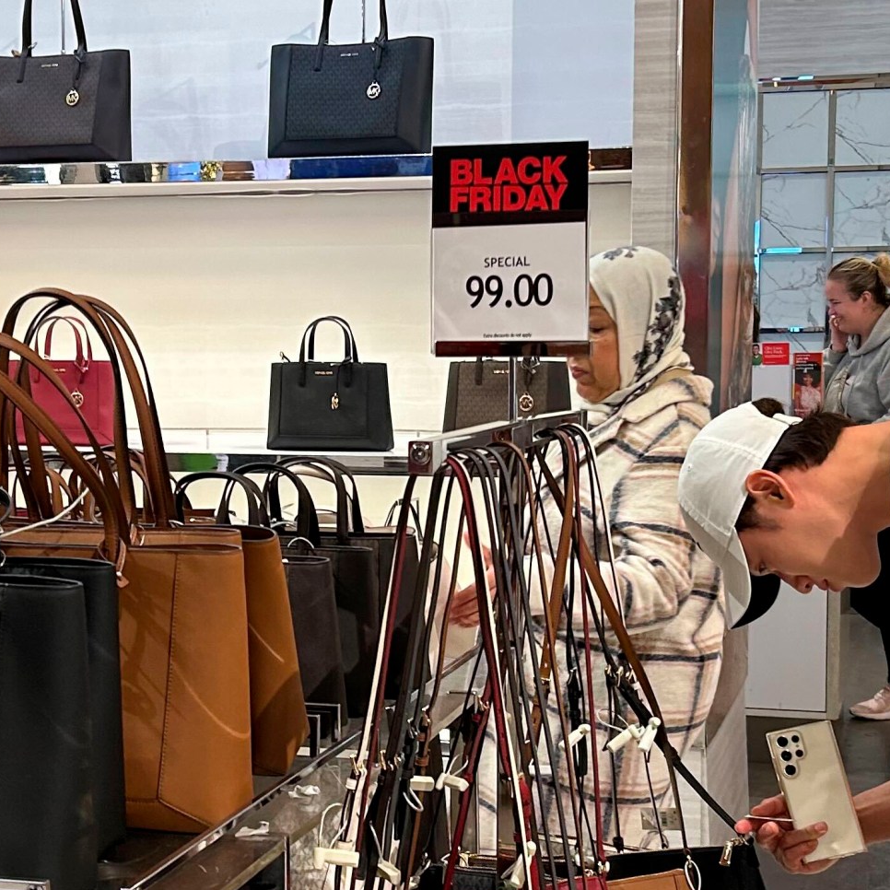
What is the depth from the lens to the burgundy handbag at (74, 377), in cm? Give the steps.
Edge pixels: (29, 332), (115, 434)
Real size across the line of sight ≈ 31.7 cm
Size in pixels = √((115 - 29)² + (434 - 332)²) = 133 px
Focal length ≈ 1790 px
Distance from the camera = focal length · real size / size in pixels = 1790 · 31.7 / 133 = 426.6 cm
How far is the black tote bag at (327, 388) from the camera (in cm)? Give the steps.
Edge pixels: (329, 315), (329, 450)
Real size across the line of sight ≈ 32.4 cm
Size in pixels = 450 - 315 = 135 px
Distance from the camera = focal length · real size / size in pixels = 1790 · 32.4 / 135 = 429.6 cm
